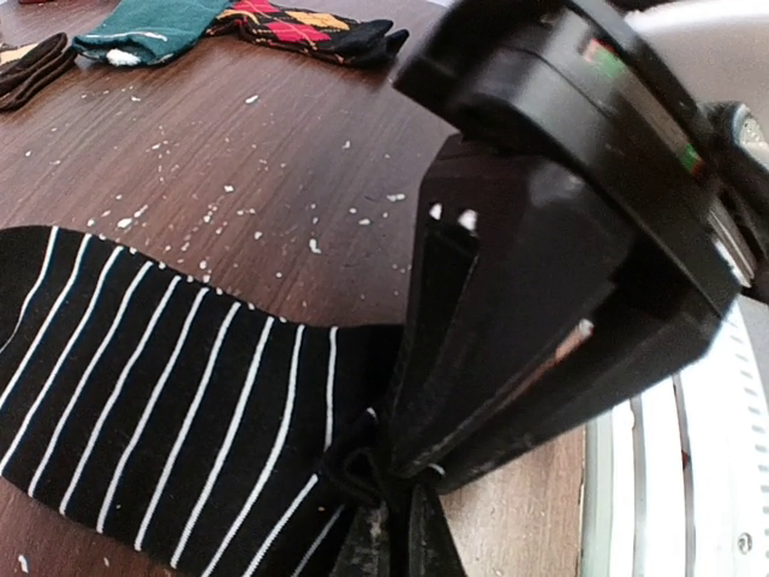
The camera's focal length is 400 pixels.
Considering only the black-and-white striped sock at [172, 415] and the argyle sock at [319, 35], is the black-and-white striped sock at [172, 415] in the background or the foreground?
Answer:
the foreground
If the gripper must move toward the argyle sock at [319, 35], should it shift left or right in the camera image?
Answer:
left
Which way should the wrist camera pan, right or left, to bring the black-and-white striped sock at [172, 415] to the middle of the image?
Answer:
left
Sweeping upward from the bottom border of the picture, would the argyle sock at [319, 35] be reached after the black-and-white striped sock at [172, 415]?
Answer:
yes
